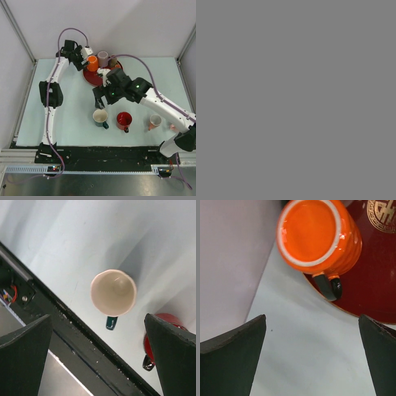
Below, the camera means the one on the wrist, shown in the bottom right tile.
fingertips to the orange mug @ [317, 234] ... 7.8 centimetres.
